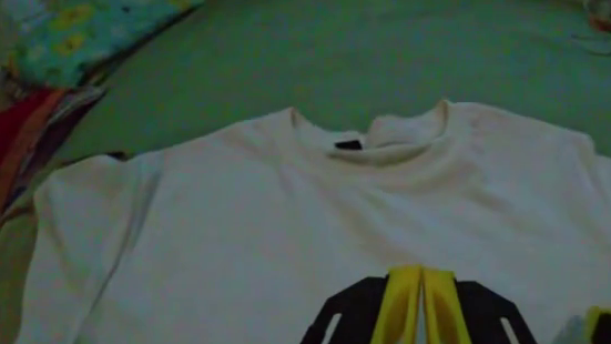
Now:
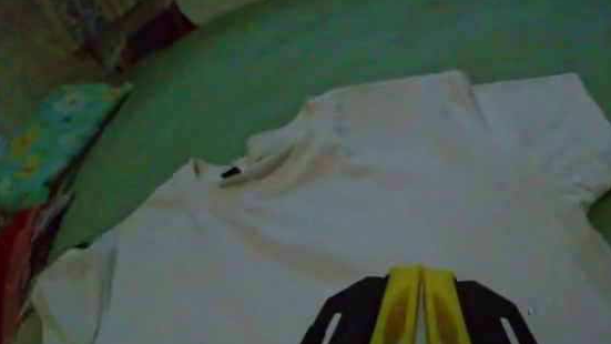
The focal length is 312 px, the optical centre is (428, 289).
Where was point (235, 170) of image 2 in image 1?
[355, 145]
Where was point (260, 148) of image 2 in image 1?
[386, 132]
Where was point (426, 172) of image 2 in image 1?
[558, 230]
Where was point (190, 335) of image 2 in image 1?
[259, 320]
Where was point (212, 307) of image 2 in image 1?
[298, 296]
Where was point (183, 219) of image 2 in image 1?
[267, 173]
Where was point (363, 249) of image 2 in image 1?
[495, 288]
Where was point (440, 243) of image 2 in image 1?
[567, 306]
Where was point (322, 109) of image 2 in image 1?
[457, 118]
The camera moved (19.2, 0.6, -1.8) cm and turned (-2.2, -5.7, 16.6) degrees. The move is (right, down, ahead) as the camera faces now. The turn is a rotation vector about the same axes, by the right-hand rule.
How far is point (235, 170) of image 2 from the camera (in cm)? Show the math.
Match in image 1: (355, 145)
Lens distortion: too large to triangulate
Depth ≈ 42.8 cm
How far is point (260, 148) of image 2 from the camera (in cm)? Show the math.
Match in image 1: (386, 132)
Lens distortion: too large to triangulate
Depth ≈ 44.4 cm
